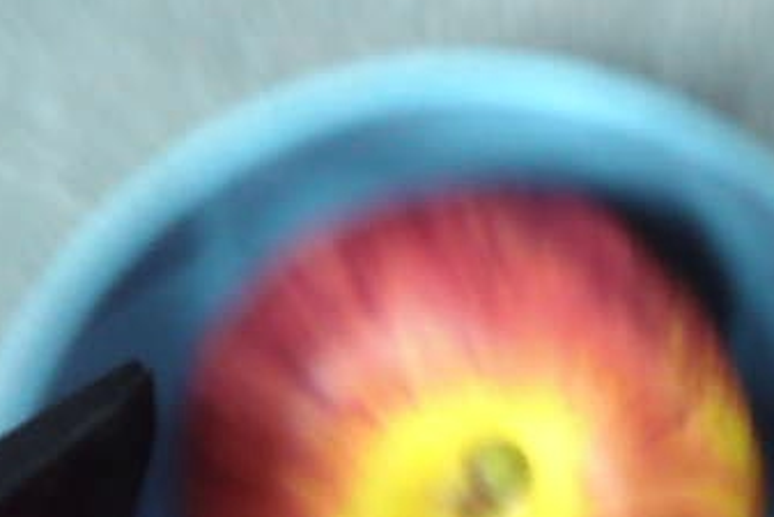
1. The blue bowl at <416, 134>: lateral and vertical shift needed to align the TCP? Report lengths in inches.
Left 0.4 in, up 0.9 in.
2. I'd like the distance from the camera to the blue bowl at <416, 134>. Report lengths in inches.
5.4 in.
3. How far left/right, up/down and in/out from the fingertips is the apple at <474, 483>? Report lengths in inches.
Left 0.1 in, down 0.1 in, back 0.6 in.
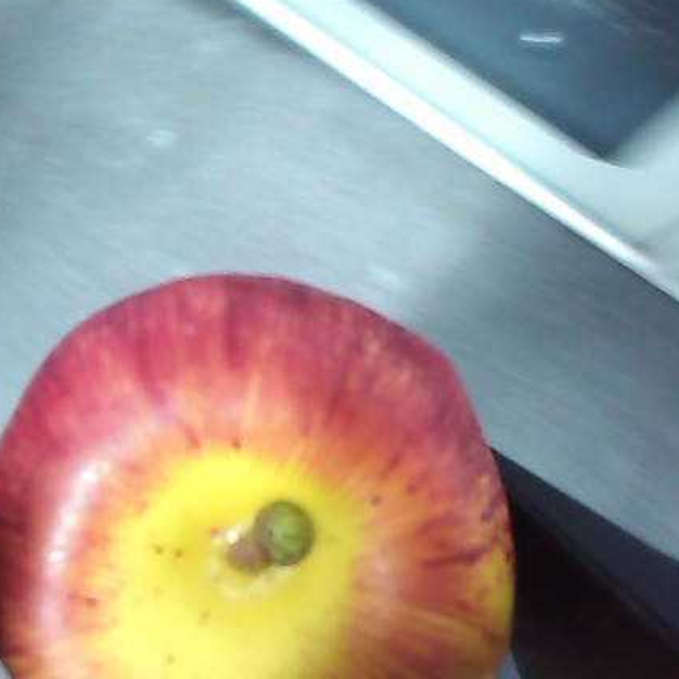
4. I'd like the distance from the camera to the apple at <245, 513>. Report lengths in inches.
3.0 in.
